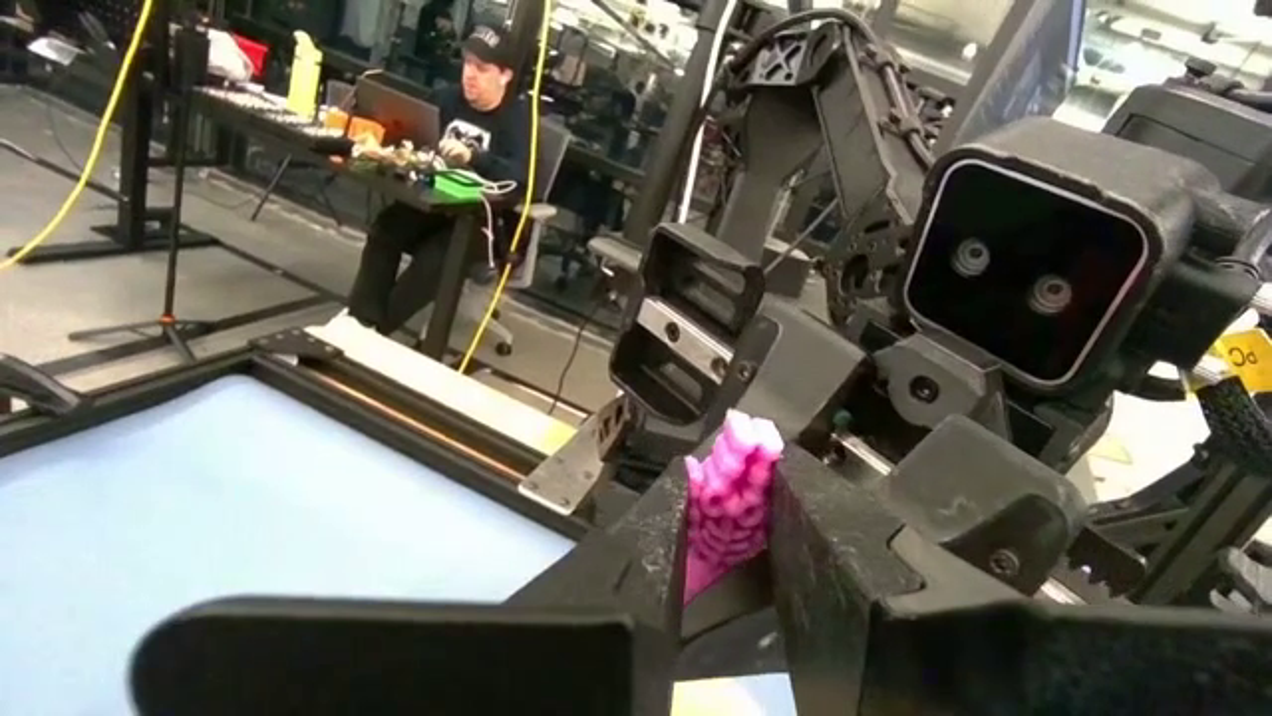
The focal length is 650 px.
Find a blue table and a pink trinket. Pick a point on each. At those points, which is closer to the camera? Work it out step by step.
Blue table: at (241, 496), depth: about 45.9 cm
Pink trinket: at (726, 496), depth: about 9.9 cm
Compare the depths: 9.9 < 45.9
Closer to the camera: pink trinket
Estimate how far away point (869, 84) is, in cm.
36.3
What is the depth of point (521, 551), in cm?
50.7
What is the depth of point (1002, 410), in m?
0.153
